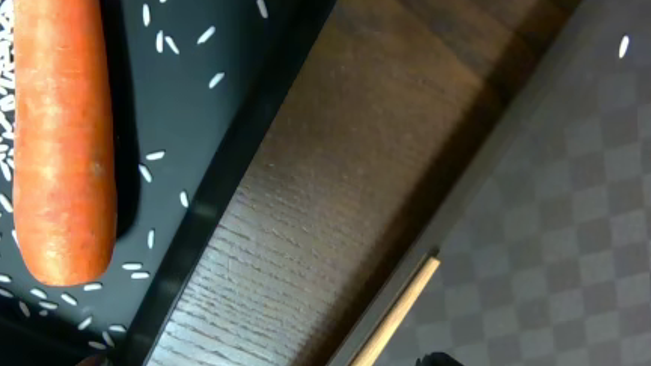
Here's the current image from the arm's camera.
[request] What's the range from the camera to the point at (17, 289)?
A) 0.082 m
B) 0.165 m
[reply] B
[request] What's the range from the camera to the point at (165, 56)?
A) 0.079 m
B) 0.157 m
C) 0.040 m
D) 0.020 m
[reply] B
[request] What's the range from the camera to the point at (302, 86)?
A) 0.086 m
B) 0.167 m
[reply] B
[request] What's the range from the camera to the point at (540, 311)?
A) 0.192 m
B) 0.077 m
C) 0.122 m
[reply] A
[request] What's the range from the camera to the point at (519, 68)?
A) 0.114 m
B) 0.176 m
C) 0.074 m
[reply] B
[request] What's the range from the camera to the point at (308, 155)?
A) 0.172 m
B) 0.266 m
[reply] A
